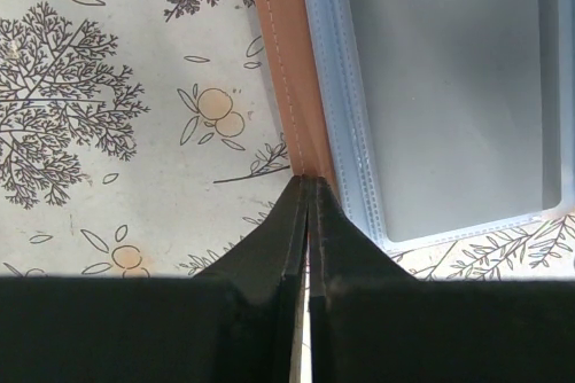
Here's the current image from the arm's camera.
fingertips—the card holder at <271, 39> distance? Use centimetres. 4.6
